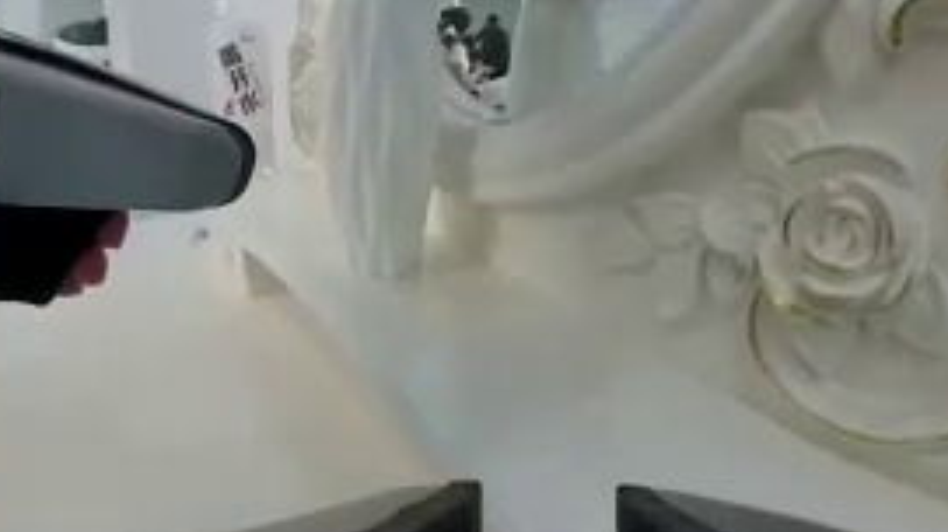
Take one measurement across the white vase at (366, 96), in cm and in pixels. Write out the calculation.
Real size ≈ 6.4 cm
Edges: (326, 94), (437, 100)
Apparent size = √((437 − 326)² + (100 − 94)²) = 111 px
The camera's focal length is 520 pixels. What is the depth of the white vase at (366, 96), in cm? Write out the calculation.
Distance from the camera = focal length × real size ÷ apparent size = 520 × 6.4 ÷ 111 = 30.0 cm
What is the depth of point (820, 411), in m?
0.205
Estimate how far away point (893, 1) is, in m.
0.154
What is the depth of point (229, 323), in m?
0.412
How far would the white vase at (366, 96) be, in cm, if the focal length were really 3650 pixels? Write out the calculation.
Distance from the camera = focal length × real size ÷ apparent size = 3650 × 6.4 ÷ 111 = 210.5 cm
